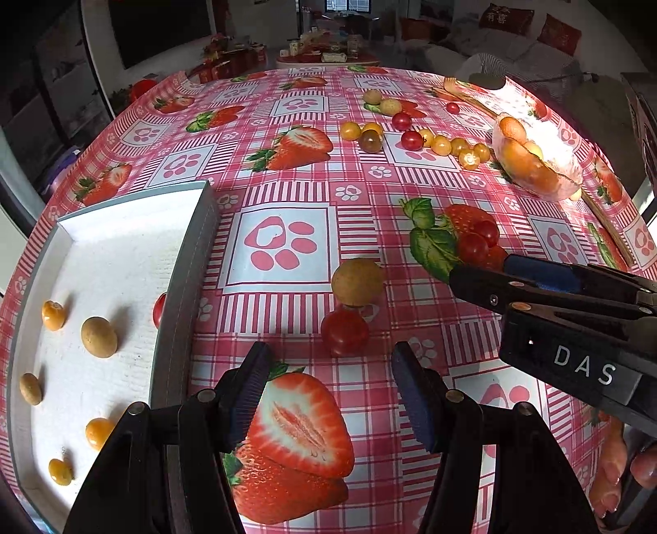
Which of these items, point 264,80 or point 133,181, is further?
point 264,80

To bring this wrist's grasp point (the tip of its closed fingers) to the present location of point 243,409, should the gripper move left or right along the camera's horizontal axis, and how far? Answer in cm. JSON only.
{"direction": "left", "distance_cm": 3.1}

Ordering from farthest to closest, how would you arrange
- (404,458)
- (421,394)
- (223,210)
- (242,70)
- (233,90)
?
(242,70), (233,90), (223,210), (404,458), (421,394)

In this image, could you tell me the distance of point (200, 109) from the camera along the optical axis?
31.5 centimetres

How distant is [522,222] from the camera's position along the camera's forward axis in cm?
17.6

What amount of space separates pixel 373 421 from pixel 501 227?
175 mm

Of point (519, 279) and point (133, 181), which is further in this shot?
point (133, 181)

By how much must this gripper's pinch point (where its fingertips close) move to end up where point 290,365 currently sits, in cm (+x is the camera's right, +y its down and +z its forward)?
(-2.0, 0.8, -0.7)

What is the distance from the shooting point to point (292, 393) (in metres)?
0.116

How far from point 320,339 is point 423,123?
0.290m

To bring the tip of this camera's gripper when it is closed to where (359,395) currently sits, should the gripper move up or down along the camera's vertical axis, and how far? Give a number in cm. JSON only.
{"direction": "down", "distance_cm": 2.2}

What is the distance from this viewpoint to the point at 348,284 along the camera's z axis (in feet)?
0.410

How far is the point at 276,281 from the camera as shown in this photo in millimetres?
147

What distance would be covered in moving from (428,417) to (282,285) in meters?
0.107

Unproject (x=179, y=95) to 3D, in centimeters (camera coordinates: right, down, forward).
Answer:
(-31.5, -38.6, 34.9)

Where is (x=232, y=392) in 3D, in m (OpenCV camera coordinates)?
(-0.034, 0.038, 0.077)

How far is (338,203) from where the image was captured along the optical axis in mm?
181

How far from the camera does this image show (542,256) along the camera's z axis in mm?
158

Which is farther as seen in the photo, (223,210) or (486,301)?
(223,210)

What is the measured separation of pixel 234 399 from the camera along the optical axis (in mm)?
73

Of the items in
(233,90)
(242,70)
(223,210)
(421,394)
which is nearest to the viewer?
(421,394)

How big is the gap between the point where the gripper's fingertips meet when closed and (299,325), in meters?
0.020

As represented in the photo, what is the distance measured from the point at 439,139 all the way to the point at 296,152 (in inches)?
5.64

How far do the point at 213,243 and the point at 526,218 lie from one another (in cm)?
26.6

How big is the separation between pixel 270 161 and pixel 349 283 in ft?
0.506

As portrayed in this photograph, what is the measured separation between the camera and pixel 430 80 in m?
0.384

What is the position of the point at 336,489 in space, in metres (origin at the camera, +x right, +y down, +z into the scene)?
(0.003, 0.099, 0.091)
